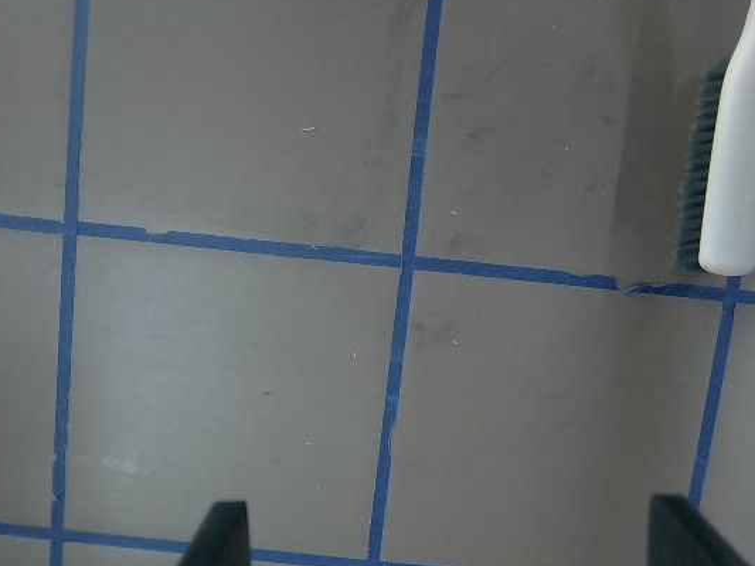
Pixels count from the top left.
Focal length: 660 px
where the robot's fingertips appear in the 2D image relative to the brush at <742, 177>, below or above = below
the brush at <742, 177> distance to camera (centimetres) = 41.2
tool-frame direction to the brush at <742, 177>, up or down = up
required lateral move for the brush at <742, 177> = right
